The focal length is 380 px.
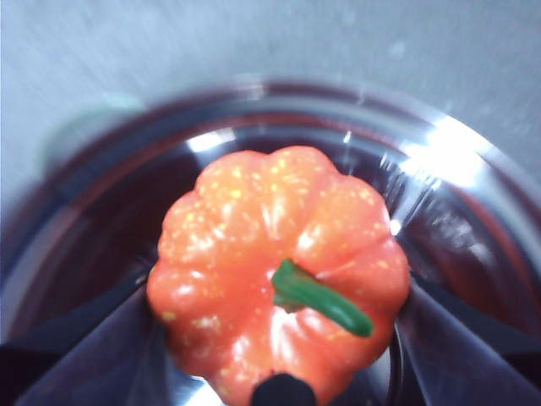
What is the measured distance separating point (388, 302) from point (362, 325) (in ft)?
0.085

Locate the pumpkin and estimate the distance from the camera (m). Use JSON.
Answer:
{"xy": [279, 266], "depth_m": 0.096}

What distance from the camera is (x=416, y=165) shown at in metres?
0.171

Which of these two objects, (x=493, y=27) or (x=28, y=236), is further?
(x=493, y=27)

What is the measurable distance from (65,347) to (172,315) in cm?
2.6

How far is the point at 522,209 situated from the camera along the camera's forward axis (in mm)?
152

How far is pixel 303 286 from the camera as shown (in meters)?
0.087

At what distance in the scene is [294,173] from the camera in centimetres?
10.8

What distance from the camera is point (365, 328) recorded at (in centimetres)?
8.0

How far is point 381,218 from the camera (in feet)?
0.361

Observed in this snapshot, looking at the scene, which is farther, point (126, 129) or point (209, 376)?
point (126, 129)

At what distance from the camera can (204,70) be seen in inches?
14.89

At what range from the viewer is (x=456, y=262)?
17.8 cm

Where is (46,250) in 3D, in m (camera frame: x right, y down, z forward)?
(-0.104, 0.022, 0.173)

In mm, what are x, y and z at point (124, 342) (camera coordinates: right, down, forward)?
(-41, 37, 102)

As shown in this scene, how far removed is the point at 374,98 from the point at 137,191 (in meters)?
0.122

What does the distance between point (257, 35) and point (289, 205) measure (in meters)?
0.343

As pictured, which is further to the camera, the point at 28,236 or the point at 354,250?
the point at 28,236
